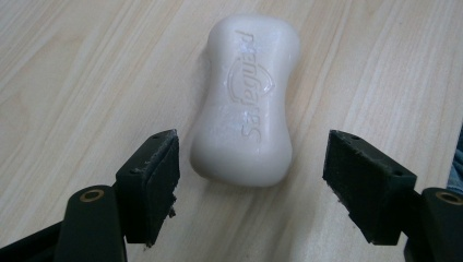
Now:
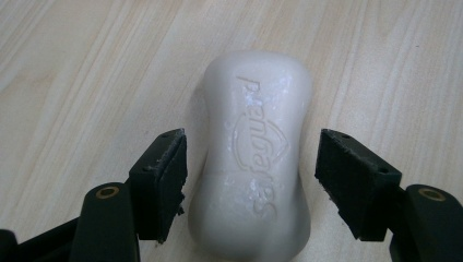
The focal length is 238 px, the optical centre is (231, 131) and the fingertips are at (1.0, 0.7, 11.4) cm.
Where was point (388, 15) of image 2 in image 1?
out of view
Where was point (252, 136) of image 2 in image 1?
[244, 76]
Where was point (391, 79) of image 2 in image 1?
[374, 50]
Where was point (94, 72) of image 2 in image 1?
[117, 35]
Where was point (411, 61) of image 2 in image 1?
[394, 36]
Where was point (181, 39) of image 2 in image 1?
[193, 11]
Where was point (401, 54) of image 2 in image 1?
[385, 29]
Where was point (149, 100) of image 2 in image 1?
[161, 60]
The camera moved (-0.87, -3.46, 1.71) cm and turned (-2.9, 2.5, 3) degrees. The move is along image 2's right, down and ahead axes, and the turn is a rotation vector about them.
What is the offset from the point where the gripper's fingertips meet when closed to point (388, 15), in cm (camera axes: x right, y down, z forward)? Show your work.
Match in image 1: out of view, so can't triangulate
Depth ≈ 14.1 cm
Right of the camera = (x - centre x) × depth / focal length = (388 - 231) × 14.1 / 238 = 9.3 cm
Down from the camera = (y - centre y) × depth / focal length = (15 - 131) × 14.1 / 238 = -6.9 cm
From the fingertips = (right, down, depth) - fingertips = (9.3, -6.9, 14.1) - (1.0, 0.7, 11.4) = (8.3, -7.6, 2.7) cm
Between the fingers? no
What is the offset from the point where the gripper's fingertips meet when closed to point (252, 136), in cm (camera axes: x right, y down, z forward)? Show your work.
Match in image 1: (244, 76)
Lens distortion: small
With the camera's turn undone = (244, 76) rotated by (2.9, -2.5, -3) degrees = (230, 63)
Disparity in y = 63 - 136 = -73 px
Pixels from centre = 63 - 131 = -68 px
Depth = (focal length × move down - pixels from centre × move ahead) / disparity = (238 × (-3.46) - (-68) × 1.71) / (-73) = (-823.48 - (-116.28)) / (-73) = -707.2 / (-73) = 9.7 cm
Right of the camera = (x - centre x) × depth / focal length = (252 - 231) × 9.7 / 238 = 0.9 cm
Down from the camera = (y - centre y) × depth / focal length = (136 - 131) × 9.7 / 238 = 0.2 cm
From the fingertips = (right, down, depth) - fingertips = (0.9, 0.2, 9.7) - (1.0, 0.7, 11.4) = (-0.1, -0.5, -1.7) cm
Between the fingers? yes
